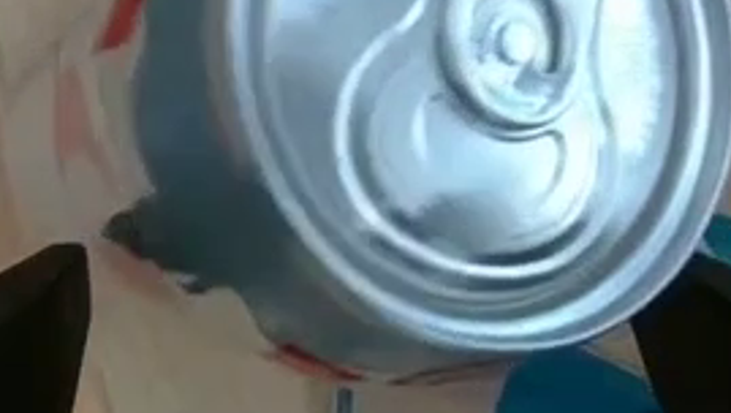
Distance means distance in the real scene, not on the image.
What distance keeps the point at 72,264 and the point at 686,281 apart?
0.067 metres

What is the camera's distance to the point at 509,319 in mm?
75

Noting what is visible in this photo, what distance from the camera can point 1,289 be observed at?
0.088 m

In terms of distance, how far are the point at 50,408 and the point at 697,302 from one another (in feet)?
0.227

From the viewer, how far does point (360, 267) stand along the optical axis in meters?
0.069

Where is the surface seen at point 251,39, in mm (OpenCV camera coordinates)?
(-9, -13, 67)

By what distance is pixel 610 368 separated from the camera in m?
0.149

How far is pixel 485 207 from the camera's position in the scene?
0.074m

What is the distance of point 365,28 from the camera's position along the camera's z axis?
0.069m

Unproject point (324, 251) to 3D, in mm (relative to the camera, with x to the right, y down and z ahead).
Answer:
(-3, 3, 68)

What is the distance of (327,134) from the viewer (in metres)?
0.068

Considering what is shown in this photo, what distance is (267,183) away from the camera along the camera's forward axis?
0.067 m

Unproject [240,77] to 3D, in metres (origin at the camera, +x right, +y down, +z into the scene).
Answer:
(-0.010, -0.010, 0.067)

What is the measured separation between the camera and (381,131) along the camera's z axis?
69 mm
